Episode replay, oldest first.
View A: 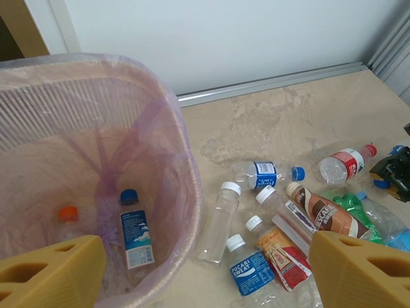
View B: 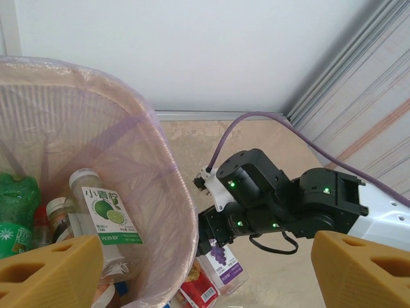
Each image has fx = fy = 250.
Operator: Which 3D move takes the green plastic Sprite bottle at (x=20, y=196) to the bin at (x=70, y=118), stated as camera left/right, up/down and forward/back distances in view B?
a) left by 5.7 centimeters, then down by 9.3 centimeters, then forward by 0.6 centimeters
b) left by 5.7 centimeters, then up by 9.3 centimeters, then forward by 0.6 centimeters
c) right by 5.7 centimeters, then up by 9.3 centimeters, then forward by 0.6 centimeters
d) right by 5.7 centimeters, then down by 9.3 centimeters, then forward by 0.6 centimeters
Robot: c)
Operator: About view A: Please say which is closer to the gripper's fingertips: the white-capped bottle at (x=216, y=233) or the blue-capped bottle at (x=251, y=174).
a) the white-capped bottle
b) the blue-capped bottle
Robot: a)
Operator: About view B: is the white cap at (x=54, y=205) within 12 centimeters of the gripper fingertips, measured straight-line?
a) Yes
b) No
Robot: b)
